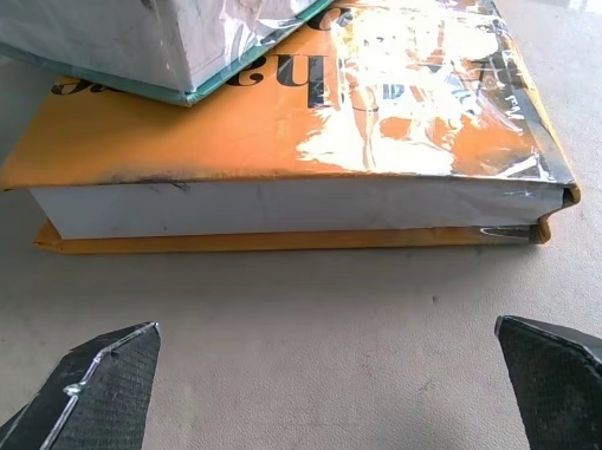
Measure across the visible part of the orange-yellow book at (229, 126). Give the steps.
Actual span ≈ 16.0 cm
Edges: (24, 132), (547, 119)
Apparent span = sqrt((547 - 24)^2 + (132 - 119)^2) = 523 px
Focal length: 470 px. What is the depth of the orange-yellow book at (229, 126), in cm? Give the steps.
Depth = focal length * actual span / apparent span = 470 * 16.0 / 523 = 14.4 cm
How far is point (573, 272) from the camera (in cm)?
13.7
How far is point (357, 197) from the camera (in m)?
0.132
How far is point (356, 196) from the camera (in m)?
0.132
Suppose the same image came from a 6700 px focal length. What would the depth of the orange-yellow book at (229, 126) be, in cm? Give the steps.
Depth = focal length * actual span / apparent span = 6700 * 16.0 / 523 = 205.0 cm
